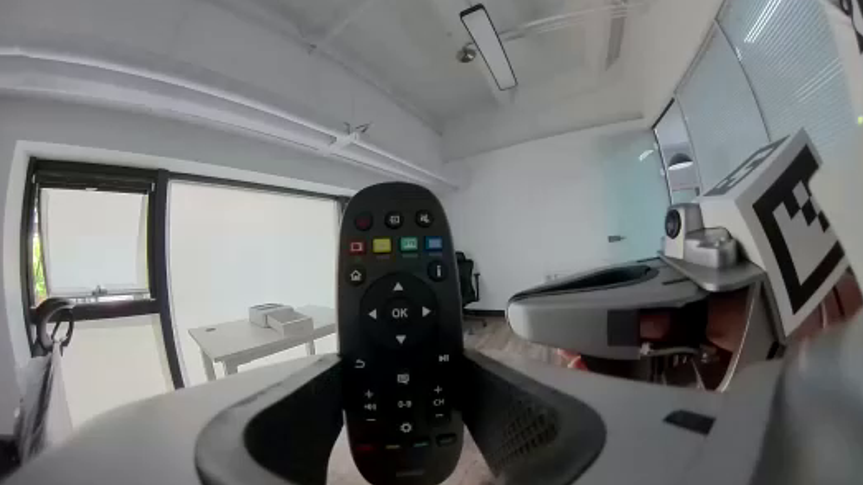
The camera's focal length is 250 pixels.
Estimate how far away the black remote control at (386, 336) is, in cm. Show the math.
Physical size ≈ 4.7 cm
Edge pixels: (338, 338), (460, 334)
Size in pixels = √((460 - 338)² + (338 - 334)²) = 122 px
Depth = focal length × physical size / size in pixels = 250 × 4.7 / 122 = 9.6 cm
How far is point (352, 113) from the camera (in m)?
2.321
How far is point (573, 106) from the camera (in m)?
2.822
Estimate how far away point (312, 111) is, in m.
1.446
